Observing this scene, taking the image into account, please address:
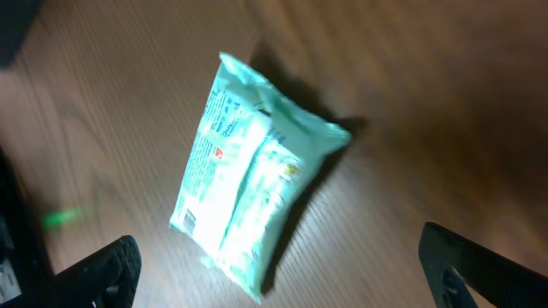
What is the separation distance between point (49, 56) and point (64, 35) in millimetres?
39

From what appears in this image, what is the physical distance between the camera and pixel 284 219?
0.554 ft

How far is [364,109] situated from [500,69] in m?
0.056

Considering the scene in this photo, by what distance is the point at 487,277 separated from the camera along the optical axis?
2.55 inches

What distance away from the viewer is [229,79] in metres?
0.153

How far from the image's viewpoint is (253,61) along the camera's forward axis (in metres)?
0.169

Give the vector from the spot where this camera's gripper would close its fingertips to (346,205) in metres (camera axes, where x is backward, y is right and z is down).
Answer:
(-0.055, 0.041, -0.006)

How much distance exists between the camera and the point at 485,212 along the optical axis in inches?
4.72

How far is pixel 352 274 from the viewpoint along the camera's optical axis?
0.498 feet

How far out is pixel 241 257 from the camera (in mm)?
159

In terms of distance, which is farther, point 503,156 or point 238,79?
point 238,79

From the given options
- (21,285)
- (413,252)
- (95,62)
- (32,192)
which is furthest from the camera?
(32,192)

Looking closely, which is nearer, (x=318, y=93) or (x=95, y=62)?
(x=318, y=93)

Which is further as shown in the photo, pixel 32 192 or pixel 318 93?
pixel 32 192

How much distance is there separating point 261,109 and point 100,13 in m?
0.200

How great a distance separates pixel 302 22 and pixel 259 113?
5.8 cm

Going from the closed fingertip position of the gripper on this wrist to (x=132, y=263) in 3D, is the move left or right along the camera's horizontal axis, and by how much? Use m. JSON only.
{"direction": "left", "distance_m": 0.046}

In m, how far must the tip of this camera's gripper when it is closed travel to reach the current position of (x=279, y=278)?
0.092

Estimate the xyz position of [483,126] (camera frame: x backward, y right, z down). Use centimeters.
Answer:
(-11.8, 9.1, -1.1)

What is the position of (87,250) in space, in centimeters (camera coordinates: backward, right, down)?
(-28.7, -19.2, 10.2)

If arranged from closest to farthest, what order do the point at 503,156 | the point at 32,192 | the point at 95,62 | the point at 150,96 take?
the point at 503,156
the point at 150,96
the point at 95,62
the point at 32,192

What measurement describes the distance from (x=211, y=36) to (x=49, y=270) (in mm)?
354

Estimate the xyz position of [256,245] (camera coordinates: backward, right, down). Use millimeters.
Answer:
(-152, -8, 51)

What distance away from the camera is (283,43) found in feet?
0.520

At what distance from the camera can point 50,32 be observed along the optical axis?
0.932 ft

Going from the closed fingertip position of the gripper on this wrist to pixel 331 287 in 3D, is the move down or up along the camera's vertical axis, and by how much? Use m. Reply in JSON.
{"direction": "down", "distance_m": 0.043}

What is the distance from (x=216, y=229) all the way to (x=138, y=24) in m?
0.172
